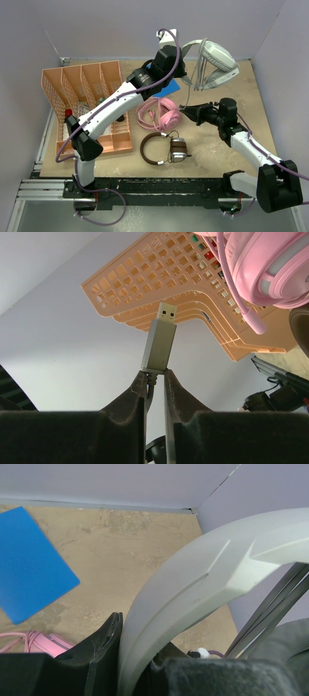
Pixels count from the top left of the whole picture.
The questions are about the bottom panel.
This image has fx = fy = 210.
(1) Which has the larger distance to the camera, pixel (188,534) or pixel (31,644)?
Solution: Of the two, pixel (188,534) and pixel (31,644), the farther is pixel (188,534).
(2) How far away does pixel (111,560) sit from the point where this was shot? Round it.
Solution: The distance from the camera to pixel (111,560) is 21 inches.
(3) Does pixel (248,525) lie beyond 2 inches of the camera? True or false?
Solution: true
(4) Tell me the distance from the viewpoint to pixel (9,579). Round it.
Solution: The camera sees pixel (9,579) at a depth of 16 inches.
(5) which one is more distant pixel (123,673) or pixel (305,477)
Solution: Of pixel (123,673) and pixel (305,477), the camera is farther from pixel (305,477).
